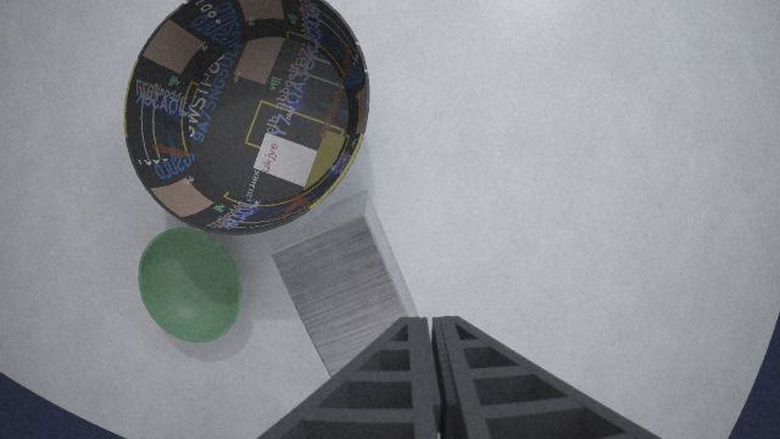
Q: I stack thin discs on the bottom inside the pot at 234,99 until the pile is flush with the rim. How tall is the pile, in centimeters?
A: about 8.6 cm
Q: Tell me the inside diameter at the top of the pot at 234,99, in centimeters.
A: about 19.0 cm
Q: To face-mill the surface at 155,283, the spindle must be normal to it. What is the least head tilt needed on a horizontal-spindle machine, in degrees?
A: about 38°
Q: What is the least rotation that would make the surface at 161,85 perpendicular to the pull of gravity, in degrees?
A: about 80°
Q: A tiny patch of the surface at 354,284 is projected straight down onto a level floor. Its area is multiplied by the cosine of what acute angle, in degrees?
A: about 0°
